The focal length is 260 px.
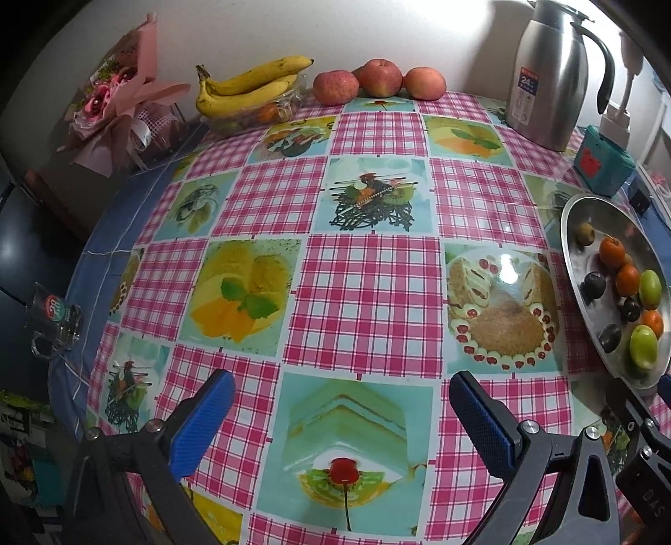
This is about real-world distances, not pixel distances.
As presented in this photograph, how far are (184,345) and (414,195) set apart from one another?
26.9 centimetres

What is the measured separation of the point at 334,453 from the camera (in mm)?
154

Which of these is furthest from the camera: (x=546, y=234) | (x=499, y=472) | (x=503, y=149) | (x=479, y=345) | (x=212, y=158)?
(x=212, y=158)

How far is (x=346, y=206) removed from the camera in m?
0.246

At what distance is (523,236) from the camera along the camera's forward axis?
0.201 m

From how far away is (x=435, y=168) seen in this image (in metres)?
0.251

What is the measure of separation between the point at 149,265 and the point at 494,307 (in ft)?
1.267

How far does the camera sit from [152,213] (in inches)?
12.47

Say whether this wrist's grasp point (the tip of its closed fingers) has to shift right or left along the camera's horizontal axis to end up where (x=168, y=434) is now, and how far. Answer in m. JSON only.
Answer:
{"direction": "left", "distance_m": 0.053}

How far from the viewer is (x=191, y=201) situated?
302mm

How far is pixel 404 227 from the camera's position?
0.223m

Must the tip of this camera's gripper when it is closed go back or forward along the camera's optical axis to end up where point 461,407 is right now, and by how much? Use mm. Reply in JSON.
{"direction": "back", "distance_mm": 39}

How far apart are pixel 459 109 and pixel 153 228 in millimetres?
508

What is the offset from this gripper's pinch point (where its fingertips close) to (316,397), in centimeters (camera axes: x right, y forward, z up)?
(-1.6, 4.5, -3.9)

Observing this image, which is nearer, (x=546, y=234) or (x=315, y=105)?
(x=546, y=234)

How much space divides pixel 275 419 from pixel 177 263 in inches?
8.33

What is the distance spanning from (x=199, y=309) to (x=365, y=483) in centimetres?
20.8

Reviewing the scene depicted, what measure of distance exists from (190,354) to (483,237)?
0.292m

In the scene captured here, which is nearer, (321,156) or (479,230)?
(479,230)

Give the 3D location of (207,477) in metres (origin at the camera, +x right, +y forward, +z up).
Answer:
(-0.108, 0.150, -0.148)

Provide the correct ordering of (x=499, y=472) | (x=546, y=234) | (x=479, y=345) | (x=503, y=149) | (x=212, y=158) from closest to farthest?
1. (x=499, y=472)
2. (x=479, y=345)
3. (x=546, y=234)
4. (x=503, y=149)
5. (x=212, y=158)

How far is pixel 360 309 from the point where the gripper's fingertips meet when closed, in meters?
0.076

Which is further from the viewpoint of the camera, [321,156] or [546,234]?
[321,156]

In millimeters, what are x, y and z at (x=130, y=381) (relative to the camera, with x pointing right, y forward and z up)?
(-228, 200, -93)

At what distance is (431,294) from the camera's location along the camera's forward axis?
196 millimetres

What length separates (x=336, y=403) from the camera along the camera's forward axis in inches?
6.76

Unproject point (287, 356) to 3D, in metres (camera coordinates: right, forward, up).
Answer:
(-0.041, 0.193, -0.048)
